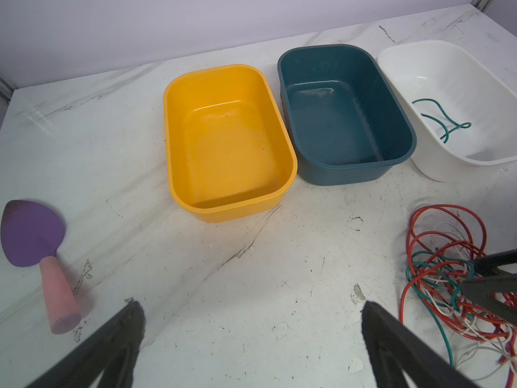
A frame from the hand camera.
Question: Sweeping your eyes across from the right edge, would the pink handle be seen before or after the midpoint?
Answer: after

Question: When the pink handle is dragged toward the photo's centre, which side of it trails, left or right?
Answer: left

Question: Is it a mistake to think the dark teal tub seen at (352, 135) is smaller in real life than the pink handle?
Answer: yes

